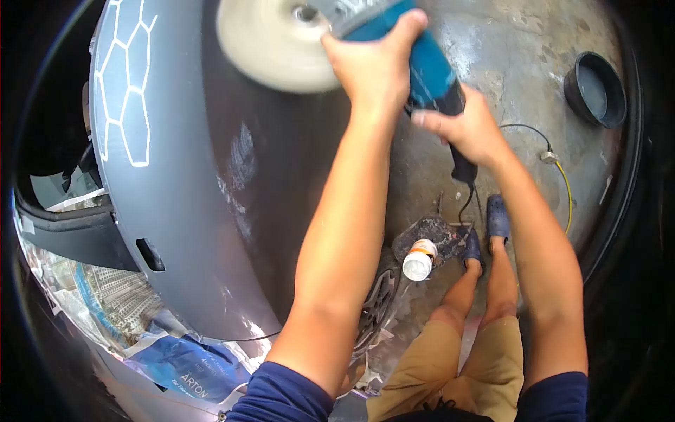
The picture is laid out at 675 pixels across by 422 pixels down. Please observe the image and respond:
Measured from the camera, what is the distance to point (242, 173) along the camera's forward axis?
0.26 metres

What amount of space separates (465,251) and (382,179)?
837mm

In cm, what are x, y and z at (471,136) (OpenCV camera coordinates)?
(15.1, -9.4, 21.6)

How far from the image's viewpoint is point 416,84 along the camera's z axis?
198 millimetres

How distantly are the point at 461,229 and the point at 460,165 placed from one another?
70.7 centimetres

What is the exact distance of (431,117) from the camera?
221 millimetres

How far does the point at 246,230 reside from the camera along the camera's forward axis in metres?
0.28

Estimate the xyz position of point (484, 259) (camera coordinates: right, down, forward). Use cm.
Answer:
(69.0, 22.1, 89.6)

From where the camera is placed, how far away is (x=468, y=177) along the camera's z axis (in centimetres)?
34.0

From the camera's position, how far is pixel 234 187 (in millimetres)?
251

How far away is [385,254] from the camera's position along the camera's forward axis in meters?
0.96

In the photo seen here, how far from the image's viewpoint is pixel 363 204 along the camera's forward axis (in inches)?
8.55

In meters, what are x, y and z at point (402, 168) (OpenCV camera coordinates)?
(0.276, -0.225, 0.998)

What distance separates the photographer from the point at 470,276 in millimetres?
754
